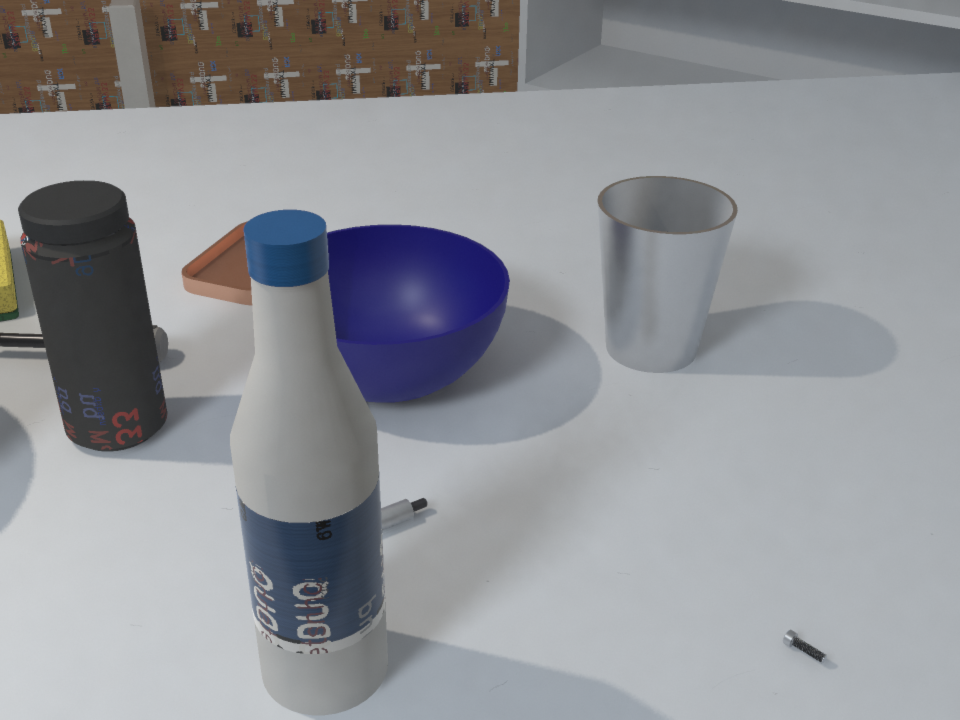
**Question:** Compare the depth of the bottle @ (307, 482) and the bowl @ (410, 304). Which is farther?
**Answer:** the bowl

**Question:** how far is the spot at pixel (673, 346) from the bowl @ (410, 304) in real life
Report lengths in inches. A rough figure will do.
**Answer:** approximately 7 inches

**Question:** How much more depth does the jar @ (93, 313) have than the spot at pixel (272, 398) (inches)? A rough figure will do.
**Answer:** approximately 7 inches

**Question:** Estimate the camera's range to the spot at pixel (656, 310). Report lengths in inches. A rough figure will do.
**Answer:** approximately 28 inches

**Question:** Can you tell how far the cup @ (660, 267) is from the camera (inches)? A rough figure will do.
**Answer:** approximately 27 inches

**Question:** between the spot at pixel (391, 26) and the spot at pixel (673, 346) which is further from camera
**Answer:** the spot at pixel (391, 26)

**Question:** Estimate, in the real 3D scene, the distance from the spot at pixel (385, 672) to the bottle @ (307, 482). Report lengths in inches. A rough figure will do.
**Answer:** approximately 5 inches

